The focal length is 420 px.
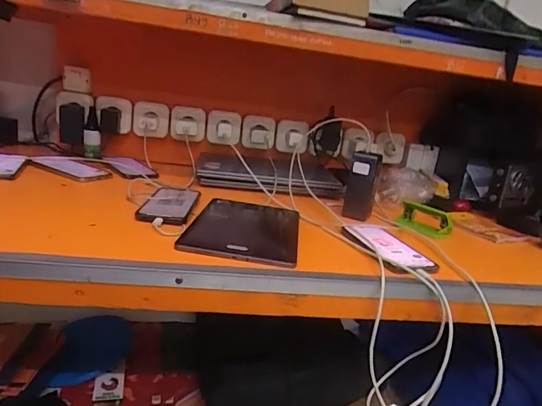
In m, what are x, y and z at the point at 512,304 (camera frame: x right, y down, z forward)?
(0.338, 0.143, 0.587)

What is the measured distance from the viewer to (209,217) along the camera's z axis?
102.7 centimetres

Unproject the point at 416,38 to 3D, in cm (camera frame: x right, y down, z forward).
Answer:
(29.6, -33.5, 85.4)

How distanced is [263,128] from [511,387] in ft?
2.577

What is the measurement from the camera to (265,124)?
104.9 centimetres

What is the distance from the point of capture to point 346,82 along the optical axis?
1.000 m

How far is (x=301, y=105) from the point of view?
44.70 inches

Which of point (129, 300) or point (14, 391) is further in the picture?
point (14, 391)

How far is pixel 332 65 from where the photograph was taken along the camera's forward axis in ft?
2.977

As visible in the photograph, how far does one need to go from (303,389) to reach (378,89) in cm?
73.6

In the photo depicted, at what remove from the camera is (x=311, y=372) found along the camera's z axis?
90.6 cm

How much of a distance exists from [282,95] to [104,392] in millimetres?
840

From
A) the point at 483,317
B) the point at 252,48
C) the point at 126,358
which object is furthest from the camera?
the point at 126,358

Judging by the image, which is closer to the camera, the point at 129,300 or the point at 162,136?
the point at 129,300

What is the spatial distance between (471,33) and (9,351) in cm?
129.0

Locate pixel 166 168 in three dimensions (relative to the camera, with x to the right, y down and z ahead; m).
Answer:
(-0.274, -0.090, 1.101)

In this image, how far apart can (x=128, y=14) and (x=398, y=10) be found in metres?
0.789

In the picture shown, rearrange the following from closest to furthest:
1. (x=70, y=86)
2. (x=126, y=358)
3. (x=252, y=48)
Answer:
(x=252, y=48), (x=70, y=86), (x=126, y=358)

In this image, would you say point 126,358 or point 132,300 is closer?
point 132,300

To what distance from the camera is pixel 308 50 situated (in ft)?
2.769

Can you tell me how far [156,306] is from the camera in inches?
19.68

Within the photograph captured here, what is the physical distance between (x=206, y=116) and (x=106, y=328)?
65.4cm

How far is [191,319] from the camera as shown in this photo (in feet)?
4.090
